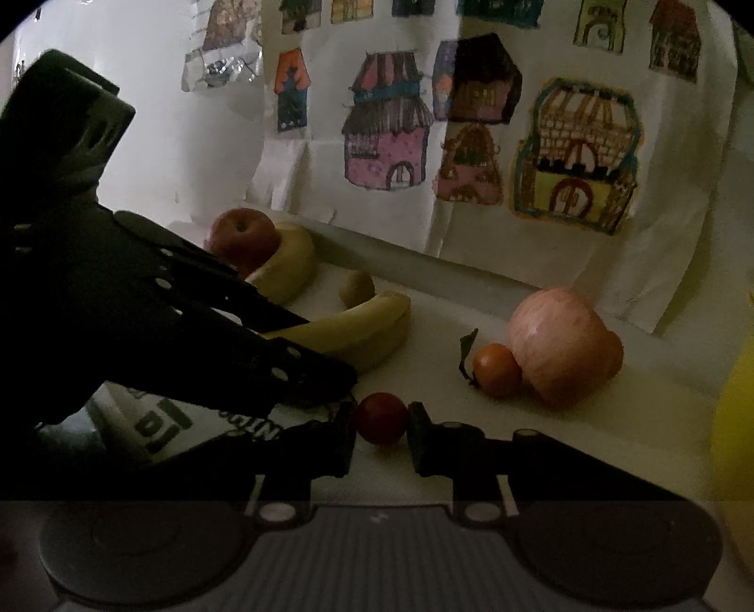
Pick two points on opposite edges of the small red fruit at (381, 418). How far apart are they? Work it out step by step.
True size ≈ 2.3 cm
Edge pixels: (381, 392), (381, 446)
Size in the image = 446 - 392 = 54 px
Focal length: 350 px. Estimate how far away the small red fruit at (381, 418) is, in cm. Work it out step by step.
Depth = focal length · true size / size in the image = 350 · 2.3 / 54 = 14.9 cm
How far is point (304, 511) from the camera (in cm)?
5.4
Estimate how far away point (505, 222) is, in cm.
22.0
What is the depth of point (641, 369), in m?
0.208
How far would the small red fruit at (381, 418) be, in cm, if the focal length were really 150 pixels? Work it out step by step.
Depth = focal length · true size / size in the image = 150 · 2.3 / 54 = 6.4 cm
